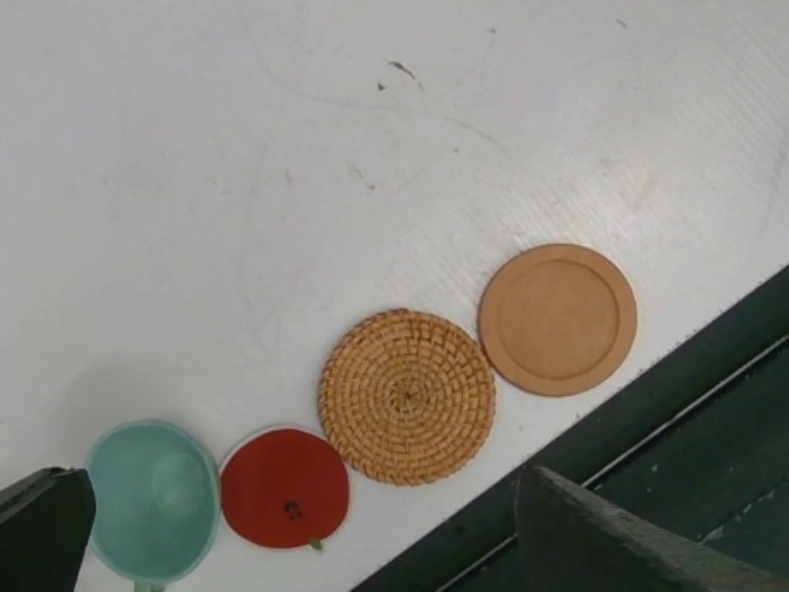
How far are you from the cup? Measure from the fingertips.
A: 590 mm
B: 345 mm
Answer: B: 345 mm
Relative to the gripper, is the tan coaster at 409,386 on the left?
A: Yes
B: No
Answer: B: No
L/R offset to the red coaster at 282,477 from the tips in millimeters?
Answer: Left 13 mm.
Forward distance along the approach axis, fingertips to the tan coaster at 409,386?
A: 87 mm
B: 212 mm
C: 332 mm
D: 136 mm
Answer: B: 212 mm
